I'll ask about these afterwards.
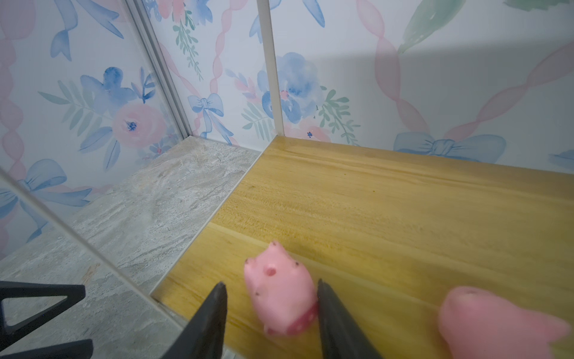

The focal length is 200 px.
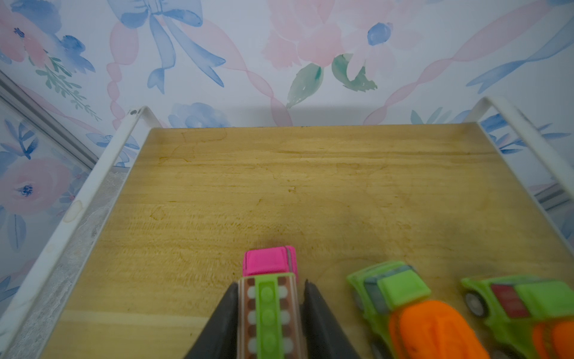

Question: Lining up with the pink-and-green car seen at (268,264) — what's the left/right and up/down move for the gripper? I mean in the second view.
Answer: Left: 0.0 inches / up: 0.7 inches.

